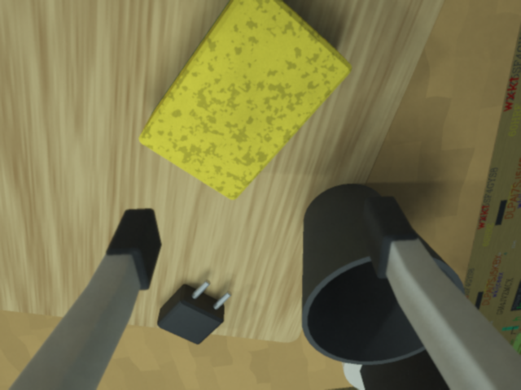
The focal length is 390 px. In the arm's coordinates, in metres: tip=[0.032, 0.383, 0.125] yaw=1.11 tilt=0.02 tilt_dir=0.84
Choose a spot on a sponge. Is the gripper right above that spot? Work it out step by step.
Sponge: pixel (243, 94)
Going straight down, the gripper lands at: (251, 107)
Offset right in the image ≈ -0.003 m
Offset up in the image ≈ 0.006 m
Image right, in the arm's axes = (cos(yaw), sin(yaw)) = (cos(1.11), sin(1.11)) = (0.445, 0.896)
Image up, in the arm's axes = (-sin(yaw), cos(yaw)) = (-0.896, 0.445)
Move = offset right × image right + offset up × image up = -0.003 × (0.445, 0.896) + 0.006 × (-0.896, 0.445) = (-0.007, 0.000) m
New position = tip + move = (0.032, 0.383) + (-0.007, 0.000) = (0.025, 0.383) m
Length of the move = √((-0.007)² + 0.000²) = 0.007 m
Lined up (within 0.02 m)? 0.007 < 0.02, so yes
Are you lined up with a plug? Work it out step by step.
Plug: pixel (192, 313)
Going straight down, the gripper lands at: (251, 107)
Offset right in the image ≈ -0.050 m
Offset up in the image ≈ -0.156 m
Image right, in the arm's axes = (cos(yaw), sin(yaw)) = (cos(1.11), sin(1.11)) = (0.445, 0.896)
Image up, in the arm's axes = (-sin(yaw), cos(yaw)) = (-0.896, 0.445)
Move = offset right × image right + offset up × image up = -0.050 × (0.445, 0.896) + (-0.156) × (-0.896, 0.445) = (0.118, -0.114) m
New position = tip + move = (0.032, 0.383) + (0.118, -0.114) = (0.150, 0.269) m
Length of the move = √(0.118² + (-0.114)²) = 0.164 m
Lined up (within 0.02 m)? 0.164 ≥ 0.02, so no
